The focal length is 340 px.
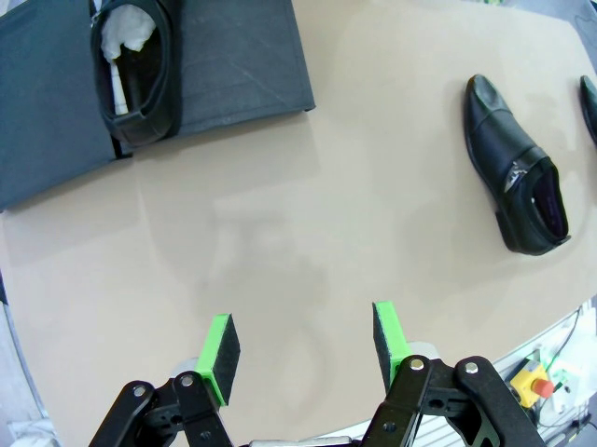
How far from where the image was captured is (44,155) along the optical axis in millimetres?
294

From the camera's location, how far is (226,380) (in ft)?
0.39

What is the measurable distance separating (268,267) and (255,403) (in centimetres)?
17.4

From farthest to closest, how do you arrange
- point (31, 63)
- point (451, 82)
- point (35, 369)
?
1. point (451, 82)
2. point (35, 369)
3. point (31, 63)

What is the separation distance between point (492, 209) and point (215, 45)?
425 millimetres

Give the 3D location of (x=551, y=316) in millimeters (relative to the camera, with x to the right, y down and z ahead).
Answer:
(427, 149, 456)

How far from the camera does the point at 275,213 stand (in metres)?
0.40

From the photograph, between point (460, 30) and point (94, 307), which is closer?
point (94, 307)

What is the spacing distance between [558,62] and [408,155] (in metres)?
0.46

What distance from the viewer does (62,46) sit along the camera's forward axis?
271 mm

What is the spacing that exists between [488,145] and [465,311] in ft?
0.76

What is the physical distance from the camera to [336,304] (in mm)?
403

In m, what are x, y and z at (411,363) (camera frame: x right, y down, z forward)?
(0.034, 0.042, 0.096)

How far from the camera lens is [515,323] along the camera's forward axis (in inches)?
17.40

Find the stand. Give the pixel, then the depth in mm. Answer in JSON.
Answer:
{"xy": [239, 66], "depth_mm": 323}

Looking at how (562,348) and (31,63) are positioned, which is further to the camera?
(562,348)

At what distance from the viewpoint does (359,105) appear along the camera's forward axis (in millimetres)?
418

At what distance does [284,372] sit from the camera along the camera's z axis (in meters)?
0.39
